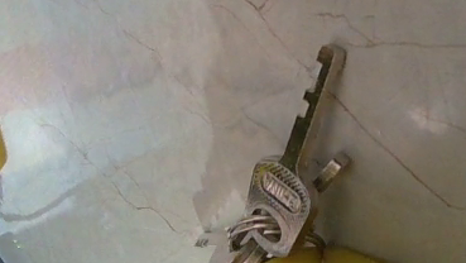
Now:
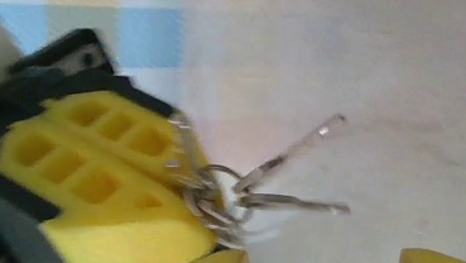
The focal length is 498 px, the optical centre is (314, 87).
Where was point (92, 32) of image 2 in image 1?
moved
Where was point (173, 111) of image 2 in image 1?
moved
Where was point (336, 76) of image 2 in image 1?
out of view
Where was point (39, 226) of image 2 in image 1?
out of view
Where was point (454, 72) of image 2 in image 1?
out of view
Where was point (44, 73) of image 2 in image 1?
moved
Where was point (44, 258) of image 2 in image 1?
out of view
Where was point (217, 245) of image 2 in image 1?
on the gripper
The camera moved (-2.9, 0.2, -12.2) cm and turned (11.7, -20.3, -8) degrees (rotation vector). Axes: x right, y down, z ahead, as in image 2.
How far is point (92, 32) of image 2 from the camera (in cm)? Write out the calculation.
Match in image 1: it moved, so can't triangulate
Estimated depth ≈ 19.5 cm
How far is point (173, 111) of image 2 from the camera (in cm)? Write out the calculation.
Match in image 1: it moved, so can't triangulate
Estimated depth ≈ 15.2 cm
